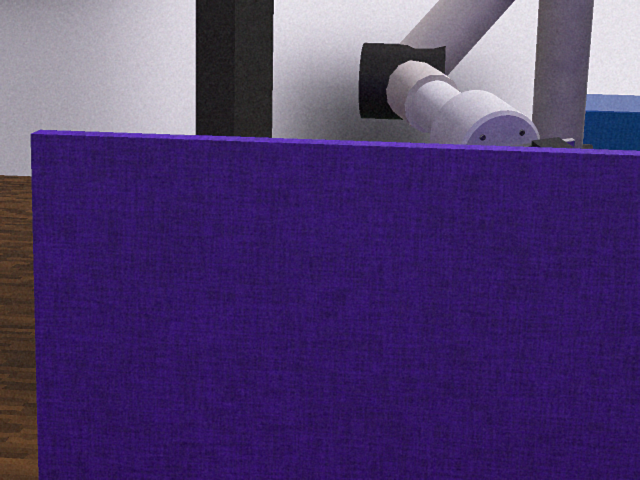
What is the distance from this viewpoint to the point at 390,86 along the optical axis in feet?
4.117

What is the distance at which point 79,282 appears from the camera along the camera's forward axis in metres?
0.898

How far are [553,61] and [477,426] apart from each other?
0.602m

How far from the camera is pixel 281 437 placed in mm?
905

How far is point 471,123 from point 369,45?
215 millimetres

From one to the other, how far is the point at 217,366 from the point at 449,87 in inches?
16.22

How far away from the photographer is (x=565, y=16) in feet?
4.483

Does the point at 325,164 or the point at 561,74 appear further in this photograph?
the point at 561,74

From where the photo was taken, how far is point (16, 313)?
3938 millimetres

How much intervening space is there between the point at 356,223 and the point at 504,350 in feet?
0.403

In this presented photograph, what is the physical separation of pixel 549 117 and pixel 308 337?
620 mm

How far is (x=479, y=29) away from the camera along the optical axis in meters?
1.286

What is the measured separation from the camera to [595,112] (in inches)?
175.50

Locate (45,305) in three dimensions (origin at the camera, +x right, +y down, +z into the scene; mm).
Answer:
(-178, 42, 904)

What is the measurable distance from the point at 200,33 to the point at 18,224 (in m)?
2.744

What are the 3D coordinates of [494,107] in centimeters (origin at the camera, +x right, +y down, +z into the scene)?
(13.8, -10.5, 110.5)

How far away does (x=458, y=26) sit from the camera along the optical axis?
127.6 centimetres

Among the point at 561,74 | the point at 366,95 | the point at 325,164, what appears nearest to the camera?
the point at 325,164

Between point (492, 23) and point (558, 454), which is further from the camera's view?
point (492, 23)

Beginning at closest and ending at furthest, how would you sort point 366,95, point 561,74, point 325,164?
point 325,164 → point 366,95 → point 561,74

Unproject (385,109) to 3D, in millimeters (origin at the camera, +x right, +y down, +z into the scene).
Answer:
(60, -119, 1275)

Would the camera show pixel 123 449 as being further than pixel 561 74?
No

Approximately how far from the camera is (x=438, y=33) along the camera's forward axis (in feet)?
4.180
